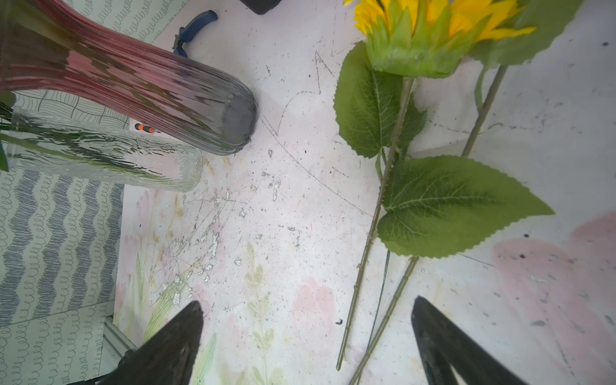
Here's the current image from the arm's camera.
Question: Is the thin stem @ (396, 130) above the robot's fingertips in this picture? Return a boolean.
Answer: true

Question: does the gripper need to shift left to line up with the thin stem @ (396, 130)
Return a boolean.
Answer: false

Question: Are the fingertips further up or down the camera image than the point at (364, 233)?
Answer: down

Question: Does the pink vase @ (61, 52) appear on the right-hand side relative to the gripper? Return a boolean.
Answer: false

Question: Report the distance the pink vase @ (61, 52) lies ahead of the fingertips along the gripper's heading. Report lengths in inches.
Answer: 4.9

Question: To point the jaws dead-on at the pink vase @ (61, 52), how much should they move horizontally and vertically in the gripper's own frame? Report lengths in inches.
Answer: 7.4 left / 4.0 up

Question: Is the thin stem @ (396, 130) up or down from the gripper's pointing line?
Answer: up

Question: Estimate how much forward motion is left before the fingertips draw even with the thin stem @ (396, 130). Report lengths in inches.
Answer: 4.0

